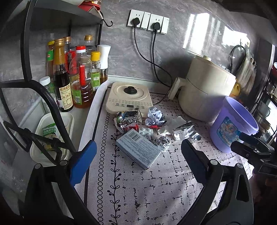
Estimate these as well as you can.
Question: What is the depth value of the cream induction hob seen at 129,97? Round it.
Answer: 16 in.

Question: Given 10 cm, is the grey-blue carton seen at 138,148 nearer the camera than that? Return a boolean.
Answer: False

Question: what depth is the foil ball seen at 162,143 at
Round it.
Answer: 10 in.

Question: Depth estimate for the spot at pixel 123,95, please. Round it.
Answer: 16 in.

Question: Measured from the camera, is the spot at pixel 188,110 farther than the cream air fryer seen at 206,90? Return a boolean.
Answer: True

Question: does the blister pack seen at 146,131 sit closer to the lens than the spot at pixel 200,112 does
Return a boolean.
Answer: True

